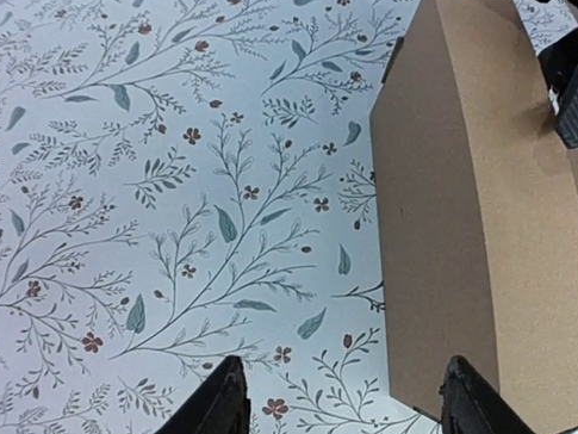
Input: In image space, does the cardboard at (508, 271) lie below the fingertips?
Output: No
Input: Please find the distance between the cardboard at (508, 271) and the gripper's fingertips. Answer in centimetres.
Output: Approx. 10.8 cm
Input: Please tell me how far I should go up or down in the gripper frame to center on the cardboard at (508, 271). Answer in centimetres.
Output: Down 2.7 cm
